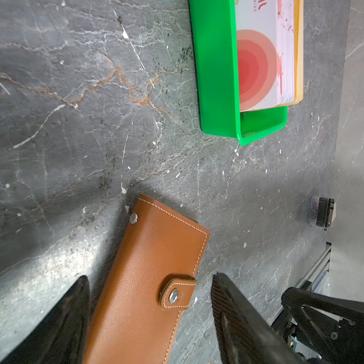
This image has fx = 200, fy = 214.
Query: How far must I translate sideways so my jaws align with the small green plastic tray at 215,79?
a. 4.9cm to the left
b. 4.9cm to the right
Result: b.
Query: For the hand to aim right at the small green plastic tray at 215,79, up or down according to its camera?
a. up
b. down
Result: a.
Query: How far forward must the end effector still travel before its fingertips draw even with the small green plastic tray at 215,79?
a. 10.5cm
b. 36.1cm
c. 5.7cm
d. 19.5cm
Result: a.
